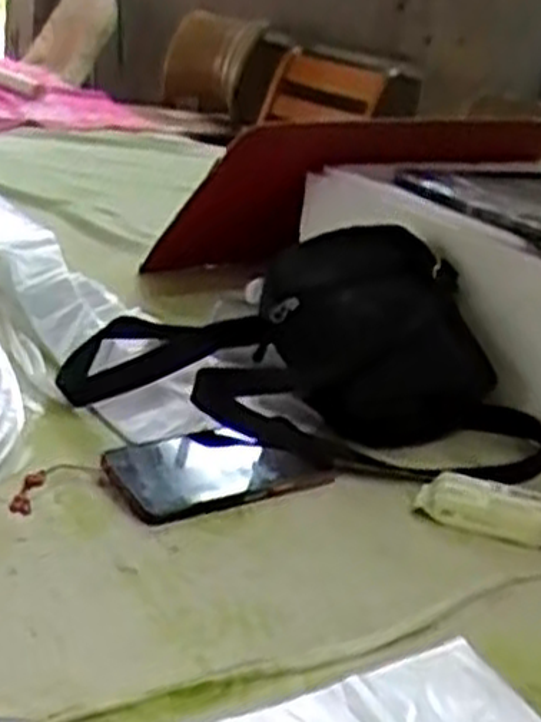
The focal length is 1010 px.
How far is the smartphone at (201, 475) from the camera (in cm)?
72.2
